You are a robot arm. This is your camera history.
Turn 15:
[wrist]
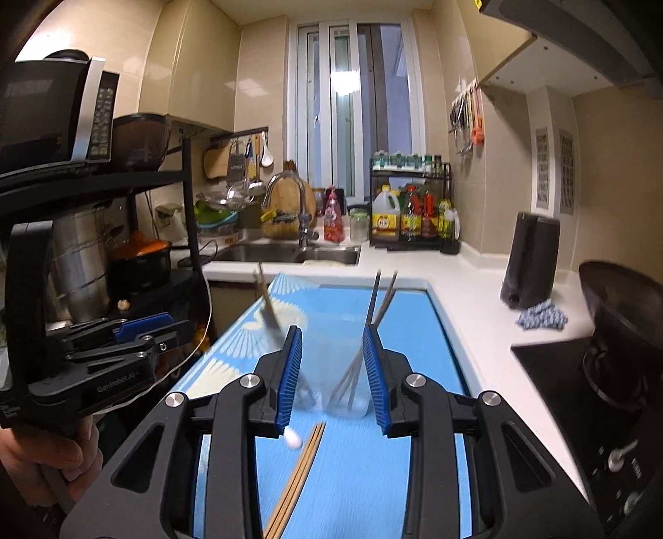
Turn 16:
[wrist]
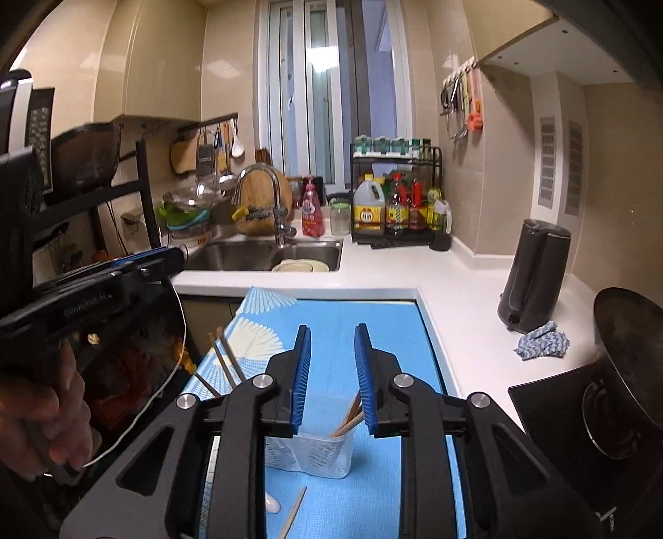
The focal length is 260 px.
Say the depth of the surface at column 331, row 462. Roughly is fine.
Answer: Maybe 10 in.
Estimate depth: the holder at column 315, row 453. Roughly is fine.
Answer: 10 in, roughly.
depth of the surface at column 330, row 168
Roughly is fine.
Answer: It's 48 in away.
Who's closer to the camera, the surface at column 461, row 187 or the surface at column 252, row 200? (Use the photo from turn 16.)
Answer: That's the surface at column 461, row 187.
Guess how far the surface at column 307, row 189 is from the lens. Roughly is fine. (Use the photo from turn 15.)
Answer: 48 in, roughly.
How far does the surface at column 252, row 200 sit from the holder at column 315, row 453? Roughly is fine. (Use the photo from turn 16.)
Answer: Close to 39 in.
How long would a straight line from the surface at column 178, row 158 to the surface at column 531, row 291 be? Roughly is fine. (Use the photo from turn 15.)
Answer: roughly 62 in
